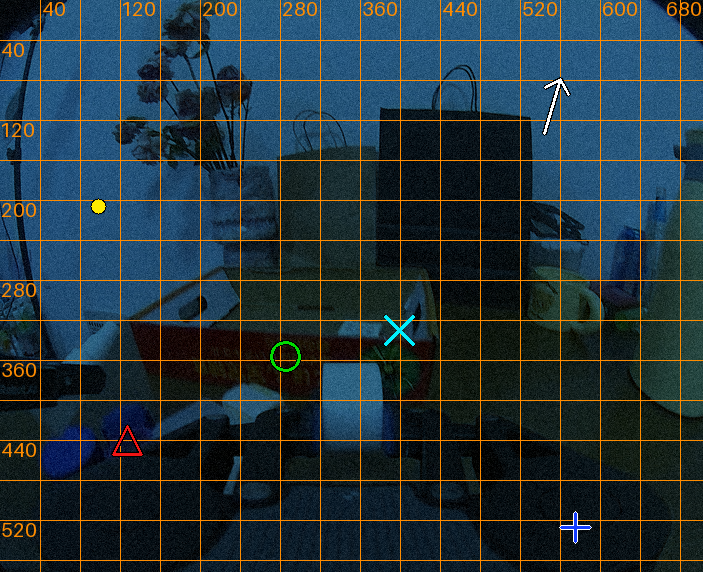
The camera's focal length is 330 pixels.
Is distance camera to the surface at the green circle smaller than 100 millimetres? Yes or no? No.
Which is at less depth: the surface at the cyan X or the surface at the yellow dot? The surface at the cyan X.
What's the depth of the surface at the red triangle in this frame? 206 millimetres.
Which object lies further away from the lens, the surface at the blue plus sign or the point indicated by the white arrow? The point indicated by the white arrow.
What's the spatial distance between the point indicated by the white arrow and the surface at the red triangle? 840 millimetres.
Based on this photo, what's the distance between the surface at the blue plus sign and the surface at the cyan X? 395 millimetres.
